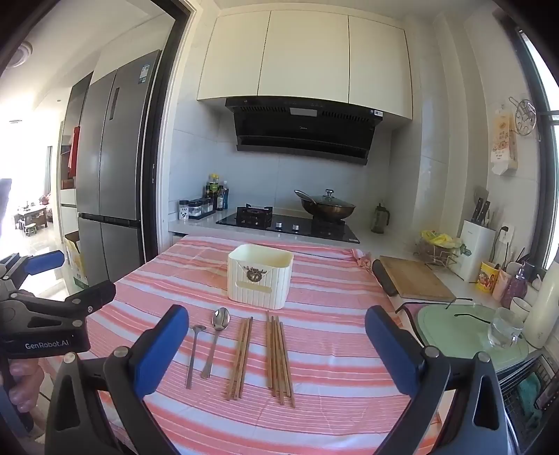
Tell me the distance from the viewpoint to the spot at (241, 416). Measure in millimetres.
about 246 millimetres
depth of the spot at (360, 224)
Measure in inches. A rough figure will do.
about 57 inches
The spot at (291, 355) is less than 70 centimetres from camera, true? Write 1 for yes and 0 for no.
1
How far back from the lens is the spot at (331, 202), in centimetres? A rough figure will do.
about 111 centimetres
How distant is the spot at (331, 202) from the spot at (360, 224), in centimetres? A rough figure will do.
about 47 centimetres
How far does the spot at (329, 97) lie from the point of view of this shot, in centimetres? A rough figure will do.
about 92 centimetres
